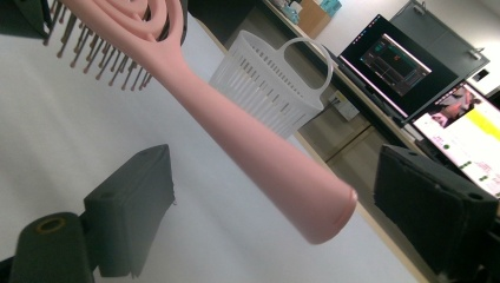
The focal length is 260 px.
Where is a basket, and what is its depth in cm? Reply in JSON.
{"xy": [256, 78], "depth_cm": 27.5}
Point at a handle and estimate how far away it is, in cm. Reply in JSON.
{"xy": [301, 39], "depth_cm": 33.8}
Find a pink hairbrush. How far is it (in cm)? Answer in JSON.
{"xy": [311, 196], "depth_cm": 9.6}
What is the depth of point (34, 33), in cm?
7.7
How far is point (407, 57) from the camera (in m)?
1.56
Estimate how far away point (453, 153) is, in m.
1.46
